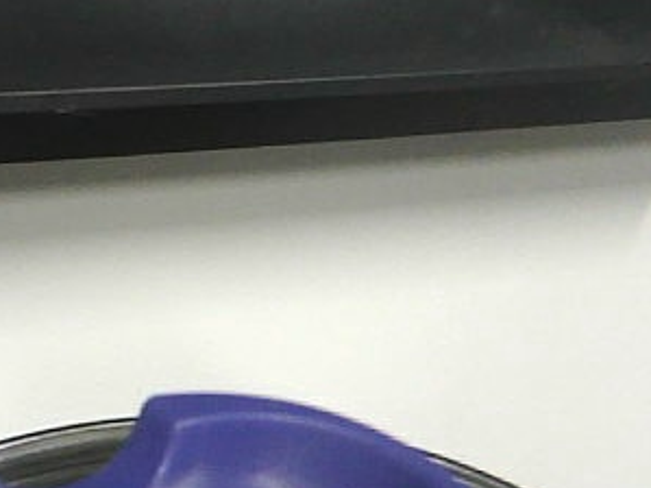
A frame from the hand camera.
Q1. how far away is the surface at (512, 40) from the surface at (649, 38)
Use cm. No need to be exact.
A1. 6

Q2. Depth check: which is nearer the camera, the surface at (453, 75) or the surface at (325, 415)?
A2. surface at (325, 415)

Q3. i need the depth for the surface at (81, 136)
Use cm. No need to be exact.
A3. 33

